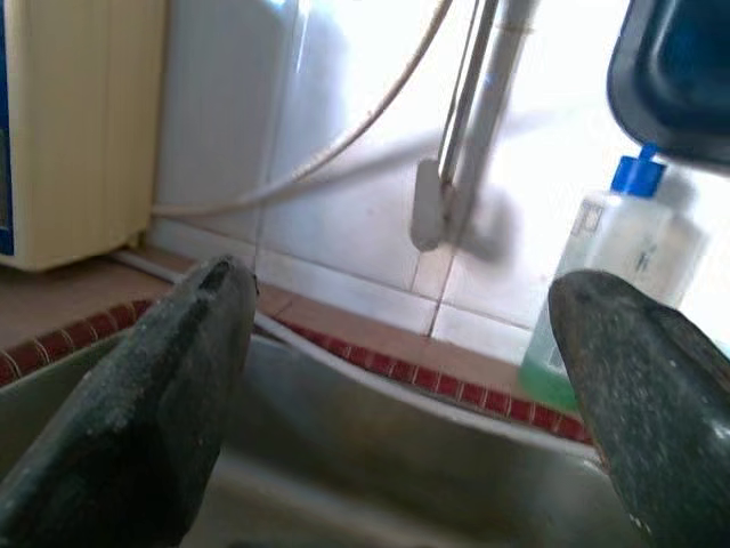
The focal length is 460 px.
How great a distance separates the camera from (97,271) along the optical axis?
40.4cm

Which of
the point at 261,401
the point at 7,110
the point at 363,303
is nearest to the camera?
the point at 7,110

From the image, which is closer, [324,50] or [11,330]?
[11,330]

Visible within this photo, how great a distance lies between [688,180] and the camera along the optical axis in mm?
364

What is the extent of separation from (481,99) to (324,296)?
23.2 cm

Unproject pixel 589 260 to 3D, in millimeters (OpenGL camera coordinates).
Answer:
(172, 6, -342)

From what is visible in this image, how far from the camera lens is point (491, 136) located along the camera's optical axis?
0.390m

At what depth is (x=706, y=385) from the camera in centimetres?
6.2

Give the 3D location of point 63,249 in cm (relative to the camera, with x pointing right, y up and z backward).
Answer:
(-23.2, 1.5, -35.0)

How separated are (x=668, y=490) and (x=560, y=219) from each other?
361 mm

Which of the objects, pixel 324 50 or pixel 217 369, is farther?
pixel 324 50

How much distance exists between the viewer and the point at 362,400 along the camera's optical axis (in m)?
0.369

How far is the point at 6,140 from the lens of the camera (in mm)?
302

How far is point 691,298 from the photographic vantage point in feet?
1.259

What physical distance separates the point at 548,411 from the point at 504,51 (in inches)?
11.57

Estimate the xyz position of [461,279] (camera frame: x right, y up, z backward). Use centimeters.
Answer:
(9.3, -1.0, -42.5)

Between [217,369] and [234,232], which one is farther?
[234,232]

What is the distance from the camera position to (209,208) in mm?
457

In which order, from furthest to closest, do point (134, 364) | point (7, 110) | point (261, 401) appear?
point (261, 401), point (7, 110), point (134, 364)

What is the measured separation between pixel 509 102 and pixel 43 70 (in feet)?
1.131

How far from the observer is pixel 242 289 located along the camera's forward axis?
3.55 inches

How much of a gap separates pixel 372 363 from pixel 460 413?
0.263 feet

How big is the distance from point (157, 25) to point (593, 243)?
0.411 m
